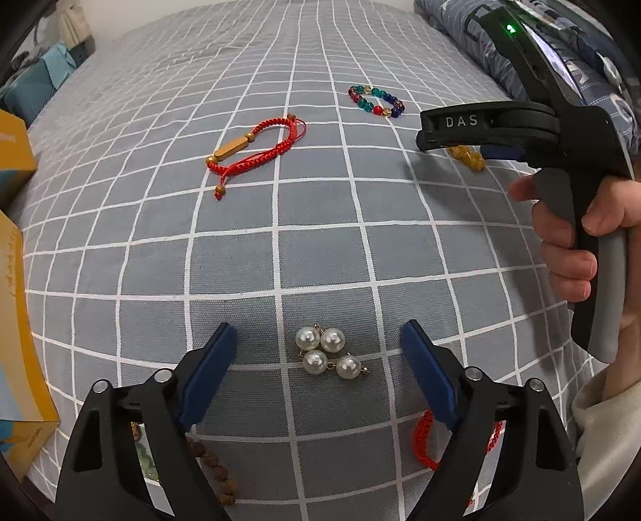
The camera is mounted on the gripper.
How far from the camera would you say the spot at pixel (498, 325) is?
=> Around 0.12 meters
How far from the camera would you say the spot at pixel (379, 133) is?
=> Around 0.19 meters
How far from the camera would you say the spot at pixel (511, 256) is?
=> Around 0.15 meters
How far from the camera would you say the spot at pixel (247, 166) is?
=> Around 0.15 meters
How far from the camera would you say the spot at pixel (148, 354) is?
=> Around 0.10 meters
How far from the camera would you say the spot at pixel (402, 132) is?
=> Around 0.19 meters
